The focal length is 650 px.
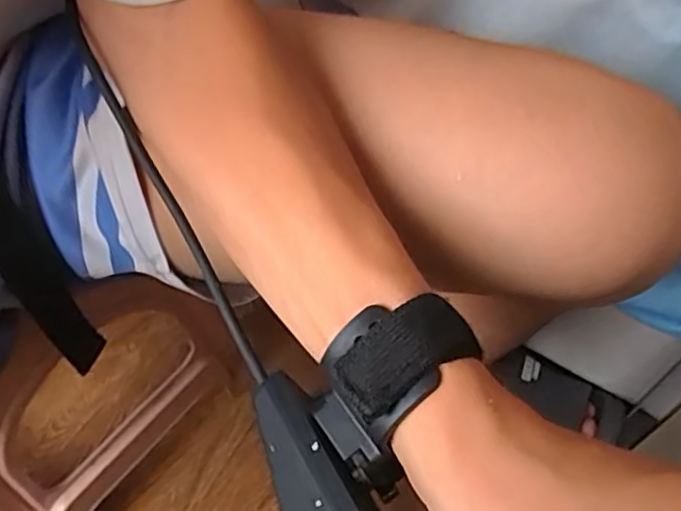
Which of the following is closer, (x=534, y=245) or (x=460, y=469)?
(x=460, y=469)

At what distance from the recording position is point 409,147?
28.3 centimetres

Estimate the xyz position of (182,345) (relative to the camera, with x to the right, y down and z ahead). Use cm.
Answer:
(-19.3, 11.0, 80.8)

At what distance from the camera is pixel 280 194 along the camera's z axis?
0.241m

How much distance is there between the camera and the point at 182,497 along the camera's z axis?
0.696m

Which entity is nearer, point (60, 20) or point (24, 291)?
point (60, 20)

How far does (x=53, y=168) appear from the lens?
37.7 centimetres

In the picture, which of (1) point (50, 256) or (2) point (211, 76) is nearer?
(2) point (211, 76)

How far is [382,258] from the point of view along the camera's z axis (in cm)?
22.1

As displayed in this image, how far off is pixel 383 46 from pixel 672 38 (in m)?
0.195

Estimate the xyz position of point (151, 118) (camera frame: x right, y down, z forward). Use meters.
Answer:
(-0.082, -0.060, 0.286)

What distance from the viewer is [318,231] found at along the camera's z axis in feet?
0.758

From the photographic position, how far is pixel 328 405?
233 mm

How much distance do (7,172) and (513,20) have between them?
1.067 feet

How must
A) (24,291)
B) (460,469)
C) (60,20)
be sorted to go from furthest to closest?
(24,291)
(60,20)
(460,469)

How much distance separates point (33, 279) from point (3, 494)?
24.5 centimetres

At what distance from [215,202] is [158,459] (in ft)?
1.763

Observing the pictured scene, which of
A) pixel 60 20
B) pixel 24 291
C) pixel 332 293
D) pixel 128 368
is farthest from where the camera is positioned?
pixel 128 368

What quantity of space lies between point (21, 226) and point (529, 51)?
30.0 centimetres

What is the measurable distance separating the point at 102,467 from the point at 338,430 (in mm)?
484

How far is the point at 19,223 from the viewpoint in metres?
0.387

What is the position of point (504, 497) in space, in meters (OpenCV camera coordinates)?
(0.045, 0.067, 0.177)

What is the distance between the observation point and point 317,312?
23.0 centimetres
